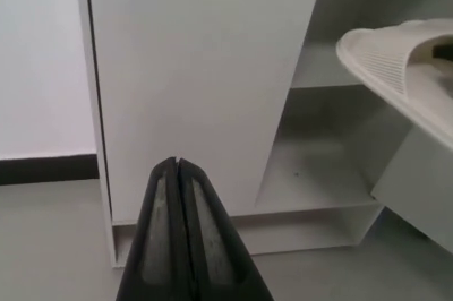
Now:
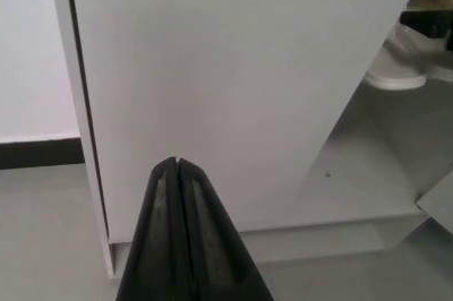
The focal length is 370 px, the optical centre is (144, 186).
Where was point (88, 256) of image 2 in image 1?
[95, 251]
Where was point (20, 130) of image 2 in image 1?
[39, 147]
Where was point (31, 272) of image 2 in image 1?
[45, 264]
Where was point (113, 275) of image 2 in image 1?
[116, 264]
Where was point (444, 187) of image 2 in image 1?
[387, 175]
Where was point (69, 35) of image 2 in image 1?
[90, 42]
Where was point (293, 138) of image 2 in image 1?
[255, 127]
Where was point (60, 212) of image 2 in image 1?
[71, 216]
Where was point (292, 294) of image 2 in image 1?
[274, 281]
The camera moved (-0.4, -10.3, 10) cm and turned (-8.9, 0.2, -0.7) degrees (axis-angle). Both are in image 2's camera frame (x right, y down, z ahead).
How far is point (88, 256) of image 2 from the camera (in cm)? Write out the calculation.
In image 1: (95, 251)
Lens distortion: small
Without the rotation = (95, 251) rotated by (8.9, -0.2, 0.7) degrees = (94, 192)
Parallax in y = 192 − 256 = -64 px
Pixels from centre = 192 − 186 = 6 px
Depth = (focal length × move down − pixels from centre × move ahead) / parallax = (370 × (-10.3) − 6 × 10) / (-64) = (-3811 − 60) / (-64) = -3871 / (-64) = 60.5 cm
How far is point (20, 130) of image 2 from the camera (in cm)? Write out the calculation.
In image 1: (39, 147)
Lens distortion: small
Without the rotation = (39, 147) rotated by (8.9, -0.2, 0.7) degrees = (35, 86)
Parallax in y = 86 − 130 = -44 px
Pixels from centre = 86 − 186 = -100 px
Depth = (focal length × move down − pixels from centre × move ahead) / parallax = (370 × (-10.3) − (-100) × 10) / (-44) = (-3811 − (-1000)) / (-44) = -2811 / (-44) = 63.9 cm
